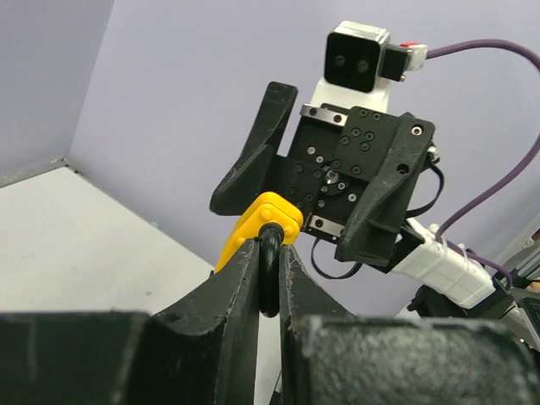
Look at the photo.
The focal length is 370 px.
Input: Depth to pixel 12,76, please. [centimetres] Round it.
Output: 69 cm
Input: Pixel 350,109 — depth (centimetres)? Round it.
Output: 28 cm
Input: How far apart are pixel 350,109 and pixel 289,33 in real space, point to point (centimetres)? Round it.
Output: 52 cm
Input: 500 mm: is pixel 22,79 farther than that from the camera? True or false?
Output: true
